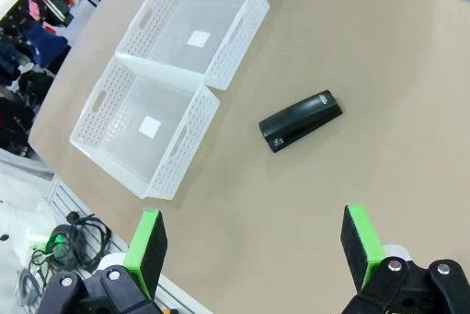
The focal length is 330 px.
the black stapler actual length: 11.1 cm.
